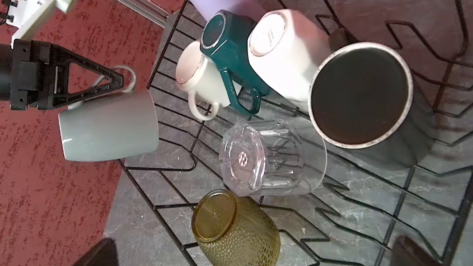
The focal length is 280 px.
<question>Please say which is closer to the gripper's fingertips: the black mug at 372,114 or the white ceramic mug at 108,126.</question>
<answer>black mug</answer>
<question>To get the dark teal cup to the white ceramic mug at 108,126, which way does it have to go in the frame: down or up?</question>
<answer>down</answer>
<question>Does moving the black mug at 372,114 to where the dark teal cup is mean moving it farther from the camera or closer to the camera?</question>
<answer>farther</answer>
<question>Please indicate whether the gripper jaws are to the right or left of the dark teal cup in the image.</question>
<answer>right</answer>
